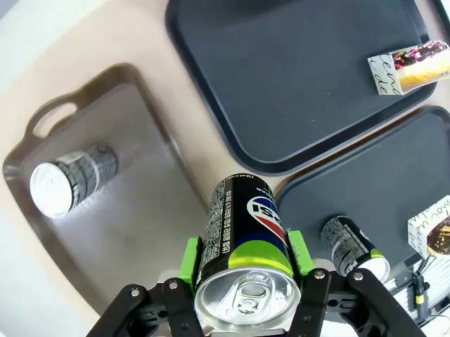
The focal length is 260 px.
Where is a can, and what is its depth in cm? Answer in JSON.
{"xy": [246, 286], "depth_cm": 11.1}
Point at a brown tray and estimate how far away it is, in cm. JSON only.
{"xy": [125, 235], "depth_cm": 34.0}
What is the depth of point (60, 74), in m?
0.278
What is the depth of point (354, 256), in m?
0.240
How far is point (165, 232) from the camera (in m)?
0.338
